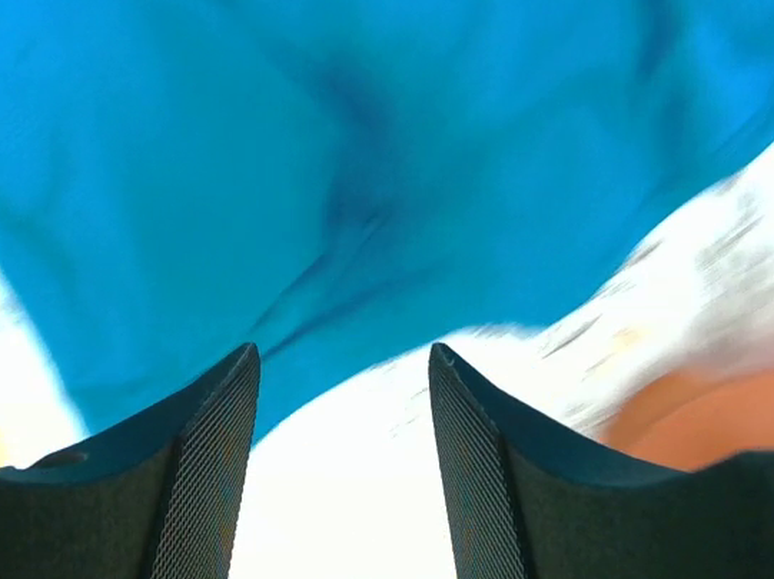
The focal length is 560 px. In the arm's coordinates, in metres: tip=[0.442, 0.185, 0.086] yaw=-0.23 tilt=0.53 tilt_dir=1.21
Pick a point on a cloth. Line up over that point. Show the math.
Cloth: pixel (329, 149)
Going straight down, the gripper lands at: (331, 274)
Offset right in the image: about -0.001 m
Offset up in the image: about 0.046 m
Image right, in the arm's axes = (cos(yaw), sin(yaw)) = (cos(-0.23), sin(-0.23)) = (0.974, -0.228)
Image up, in the arm's axes = (-sin(yaw), cos(yaw)) = (0.228, 0.974)
Move = offset right * image right + offset up * image up = -0.001 * (0.974, -0.228) + 0.046 * (0.228, 0.974) = (0.010, 0.045) m
Goal = tip + move = (0.442, 0.185) + (0.010, 0.045) = (0.452, 0.230) m
Distance to move = sqrt(0.010^2 + 0.045^2) = 0.046 m
Already lined up (within 0.02 m)? 0.046 >= 0.02, so no
